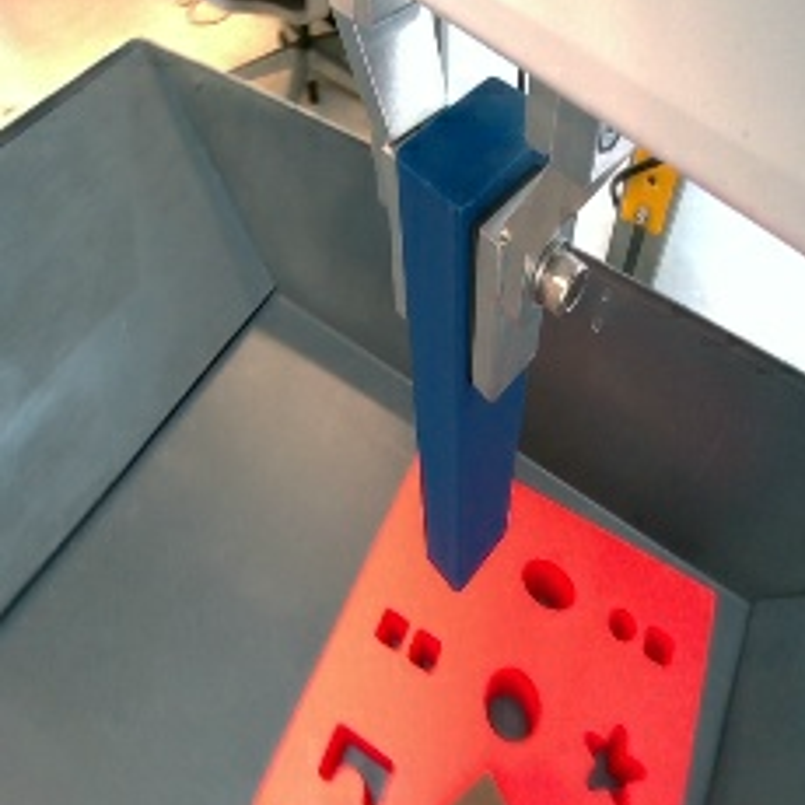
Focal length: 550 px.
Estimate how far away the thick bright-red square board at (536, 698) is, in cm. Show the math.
Physical span: about 24.5 cm
Edges: (318, 662), (694, 725)
Span in pixels = sqrt((694 - 318)^2 + (725 - 662)^2) = 381 px
Depth = focal length * physical span / span in pixels = 550 * 24.5 / 381 = 35.4 cm
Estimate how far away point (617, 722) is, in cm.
34.6
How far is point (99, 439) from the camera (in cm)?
46.4
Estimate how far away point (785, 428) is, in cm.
36.0
